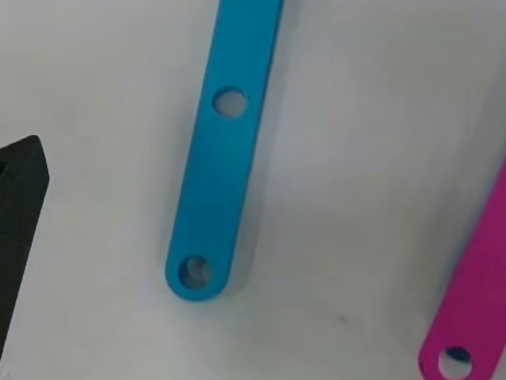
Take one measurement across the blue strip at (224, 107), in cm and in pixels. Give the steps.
True size ≈ 1.8 cm
Endpoints: (200, 103), (260, 115)
Size in the image = √((260 - 200)² + (115 - 103)²) = 61 px
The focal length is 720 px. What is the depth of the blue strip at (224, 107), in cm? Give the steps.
Depth = focal length × true size / size in the image = 720 × 1.8 / 61 = 21.2 cm
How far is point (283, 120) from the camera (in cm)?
21.6
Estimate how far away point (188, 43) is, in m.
0.221
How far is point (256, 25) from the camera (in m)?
0.213
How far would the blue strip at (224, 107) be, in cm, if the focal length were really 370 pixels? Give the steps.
Depth = focal length × true size / size in the image = 370 × 1.8 / 61 = 10.9 cm
